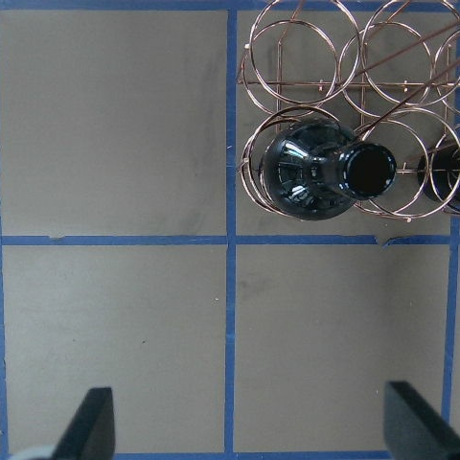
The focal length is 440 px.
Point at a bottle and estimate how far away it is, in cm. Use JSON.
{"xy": [318, 170], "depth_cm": 26.3}
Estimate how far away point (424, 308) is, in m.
0.476
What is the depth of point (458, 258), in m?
0.472
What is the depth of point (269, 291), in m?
0.472
